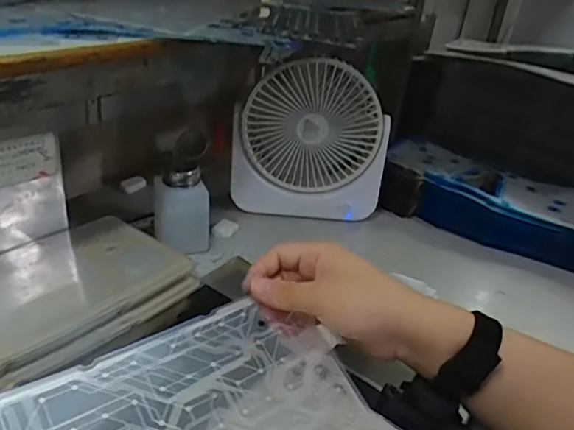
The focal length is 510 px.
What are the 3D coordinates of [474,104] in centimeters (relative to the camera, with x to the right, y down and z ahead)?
(30.1, -17.7, 82.0)

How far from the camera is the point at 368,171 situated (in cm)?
65.1

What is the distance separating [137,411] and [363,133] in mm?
425

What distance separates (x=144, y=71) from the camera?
374mm

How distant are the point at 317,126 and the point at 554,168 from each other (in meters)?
0.359

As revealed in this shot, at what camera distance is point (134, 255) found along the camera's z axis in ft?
1.462

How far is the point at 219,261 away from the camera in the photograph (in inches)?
22.74

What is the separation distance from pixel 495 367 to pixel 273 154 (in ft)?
1.276

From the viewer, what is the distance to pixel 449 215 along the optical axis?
68.3cm

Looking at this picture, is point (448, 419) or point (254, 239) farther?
point (254, 239)

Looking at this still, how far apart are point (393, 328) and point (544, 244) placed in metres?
0.369

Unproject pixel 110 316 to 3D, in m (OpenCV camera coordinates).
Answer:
(-0.139, 0.080, 0.402)

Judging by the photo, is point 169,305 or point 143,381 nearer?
point 143,381

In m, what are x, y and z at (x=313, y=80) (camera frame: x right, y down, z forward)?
(0.030, -0.153, 0.581)

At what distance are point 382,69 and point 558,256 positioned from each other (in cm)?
36.1

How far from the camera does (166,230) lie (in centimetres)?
57.0

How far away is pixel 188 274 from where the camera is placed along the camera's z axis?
452 mm

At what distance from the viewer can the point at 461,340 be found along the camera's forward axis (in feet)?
1.179

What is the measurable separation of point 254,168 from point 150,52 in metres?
0.290

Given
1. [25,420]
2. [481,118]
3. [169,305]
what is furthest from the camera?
[481,118]

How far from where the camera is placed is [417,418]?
36.4 cm

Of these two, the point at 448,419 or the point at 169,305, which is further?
the point at 169,305

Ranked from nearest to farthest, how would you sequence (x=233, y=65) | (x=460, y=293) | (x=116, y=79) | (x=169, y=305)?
(x=116, y=79)
(x=169, y=305)
(x=460, y=293)
(x=233, y=65)
